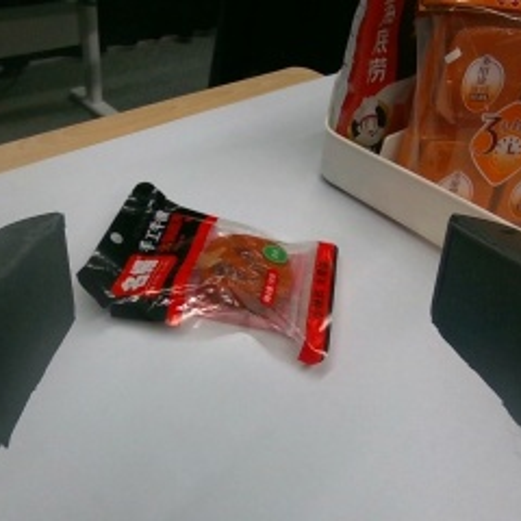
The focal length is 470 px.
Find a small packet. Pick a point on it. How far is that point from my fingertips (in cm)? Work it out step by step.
Where the fingertips would meet: pixel (246, 240), depth ≈ 10.8 cm
Small packet: pixel (179, 265), depth ≈ 29.7 cm
Forward = object depth − fingertip depth = 29.7 − 10.8 = 18.9 cm
Right of the fingertips ≈ -3.4 cm
Down from the fingertips ≈ 0.8 cm
Total distance = √(forward² + right² + down²) = √(18.9² + (-3.4)² + 0.8²) = 19.2 cm
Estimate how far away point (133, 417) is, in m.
0.235
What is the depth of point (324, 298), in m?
0.294
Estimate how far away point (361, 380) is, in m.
0.268
